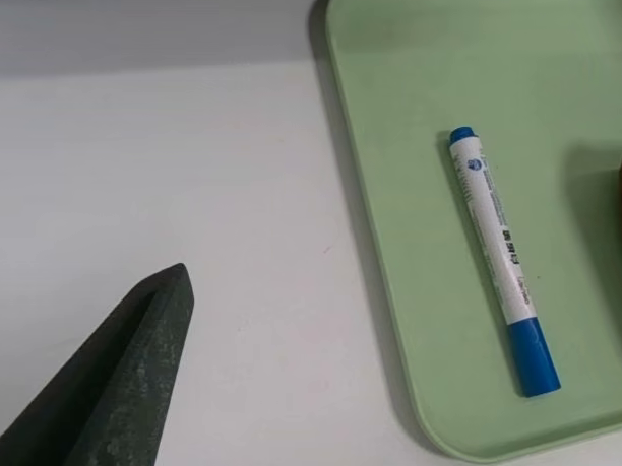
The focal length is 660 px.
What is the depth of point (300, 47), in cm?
35.0
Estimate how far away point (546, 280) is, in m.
0.350
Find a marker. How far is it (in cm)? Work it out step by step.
Position in the image: (501, 243)
Edge pixels: (455, 130), (543, 394)
Apparent size = sqrt((543 - 455)^2 + (394 - 130)^2) = 278 px
True size ≈ 14.3 cm
Depth = focal length * true size / apparent size = 660 * 14.3 / 278 = 33.9 cm
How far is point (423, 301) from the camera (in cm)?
32.9
